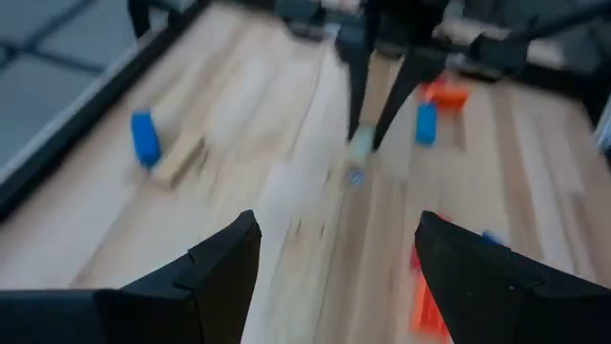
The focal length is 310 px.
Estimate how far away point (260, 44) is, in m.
0.534
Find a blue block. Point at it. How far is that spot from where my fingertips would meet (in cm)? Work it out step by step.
Where the fingertips would meet: pixel (336, 228), depth ≈ 11.0 cm
Blue block: pixel (147, 147), depth ≈ 34.4 cm
Ahead = object depth - fingertip depth = 34.4 - 11.0 = 23.4 cm
Right of the fingertips ≈ -19.0 cm
Down from the fingertips ≈ -4.9 cm
Straight-line distance = sqrt(ahead^2 + right^2 + down^2) = sqrt(23.4^2 + (-19.0)^2 + (-4.9)^2) = 30.5 cm
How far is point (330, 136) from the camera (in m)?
0.436
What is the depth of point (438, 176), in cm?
42.2
